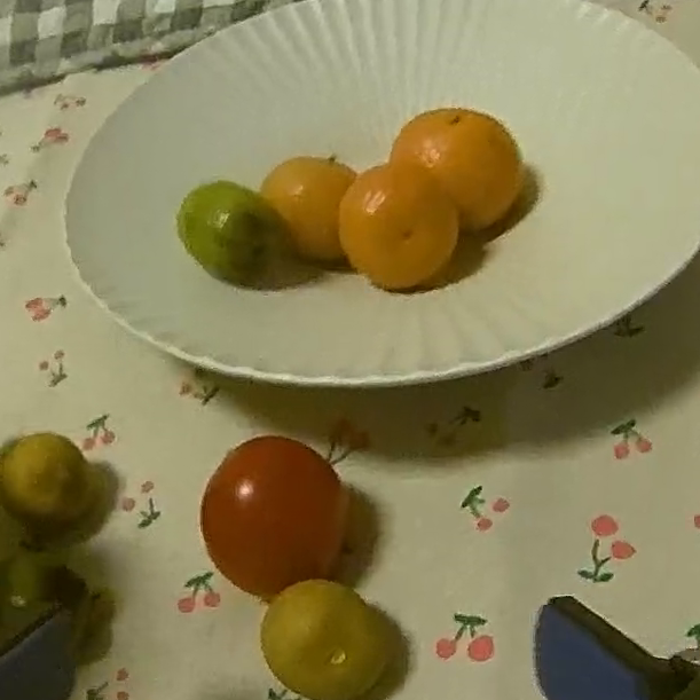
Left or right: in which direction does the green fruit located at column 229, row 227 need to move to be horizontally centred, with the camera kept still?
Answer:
right
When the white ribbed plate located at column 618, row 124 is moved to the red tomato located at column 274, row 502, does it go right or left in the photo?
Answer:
left
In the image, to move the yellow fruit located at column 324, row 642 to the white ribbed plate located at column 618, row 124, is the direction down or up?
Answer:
up
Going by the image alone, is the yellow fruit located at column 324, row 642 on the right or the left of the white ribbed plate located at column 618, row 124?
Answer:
left
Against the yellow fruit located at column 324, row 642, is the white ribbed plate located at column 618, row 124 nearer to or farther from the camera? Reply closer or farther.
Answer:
farther
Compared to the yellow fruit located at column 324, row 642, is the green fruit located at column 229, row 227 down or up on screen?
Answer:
up
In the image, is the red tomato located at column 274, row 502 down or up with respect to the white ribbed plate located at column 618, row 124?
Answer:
down
